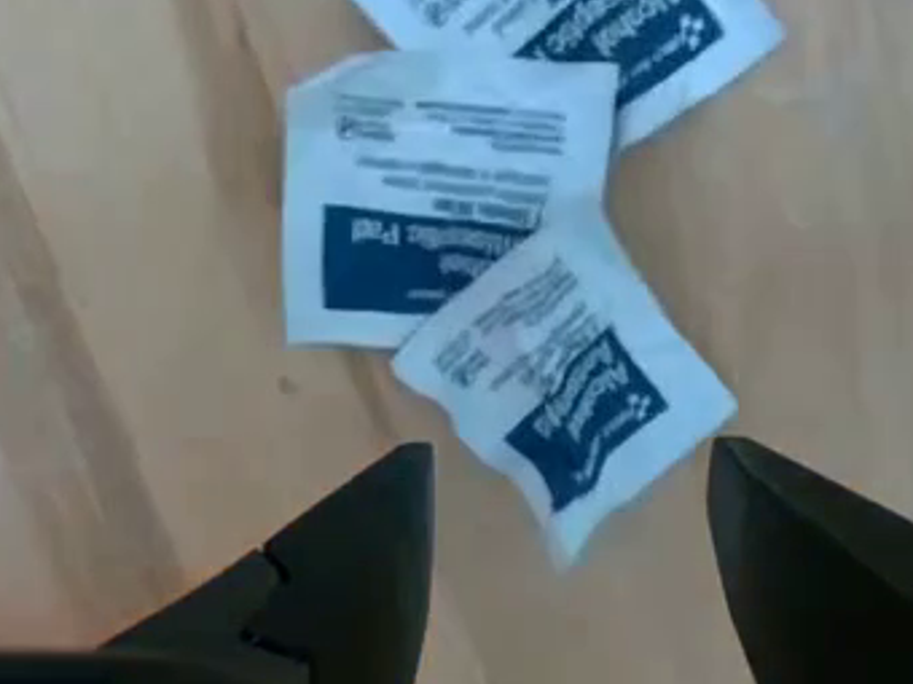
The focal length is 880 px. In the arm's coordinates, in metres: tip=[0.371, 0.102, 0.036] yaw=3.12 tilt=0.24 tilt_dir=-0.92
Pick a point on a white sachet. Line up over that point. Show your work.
White sachet: at (578, 395)
Spot straight below the gripper: (580, 402)
Gap right in the picture ≈ 0.000 m
Gap up in the picture ≈ 0.001 m
Picture right, in the arm's axes = (cos(yaw), sin(yaw)) = (cos(3.12), sin(3.12)) = (-1.000, 0.022)
Picture up, in the arm's axes = (-sin(yaw), cos(yaw)) = (-0.022, -1.000)
Move = gap right · picture right + gap up · picture up = 0.000 · (-1.000, 0.022) + 0.001 · (-0.022, -1.000) = (0.000, -0.001) m
Target = tip + move = (0.371, 0.102) + (0.000, -0.001) = (0.371, 0.101) m
Distance to move = √(0.000² + (-0.001)²) = 0.001 m
Lined up to begin with (within 0.02 m)? 0.001 < 0.02, so yes
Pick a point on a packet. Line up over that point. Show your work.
Packet: at (447, 143)
Spot straight below the gripper: (580, 402)
Gap right in the picture ≈ -0.021 m
Gap up in the picture ≈ 0.042 m
Picture right, in the arm's axes = (cos(yaw), sin(yaw)) = (cos(3.12), sin(3.12)) = (-1.000, 0.022)
Picture up, in the arm's axes = (-sin(yaw), cos(yaw)) = (-0.022, -1.000)
Move = gap right · picture right + gap up · picture up = -0.021 · (-1.000, 0.022) + 0.042 · (-0.022, -1.000) = (0.020, -0.042) m
Target = tip + move = (0.371, 0.102) + (0.020, -0.042) = (0.391, 0.060) m
Distance to move = √(0.020² + (-0.042)²) = 0.047 m
Lined up to begin with (within 0.02 m)? 0.047 ≥ 0.02, so no
